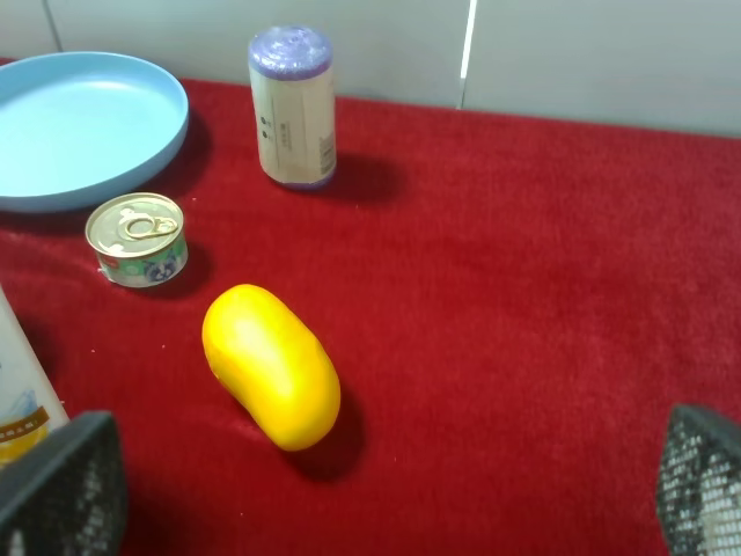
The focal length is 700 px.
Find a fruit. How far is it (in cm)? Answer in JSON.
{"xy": [263, 353], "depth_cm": 40.0}
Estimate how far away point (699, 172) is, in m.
0.62
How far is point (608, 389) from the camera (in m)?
0.46
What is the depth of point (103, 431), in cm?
12.1
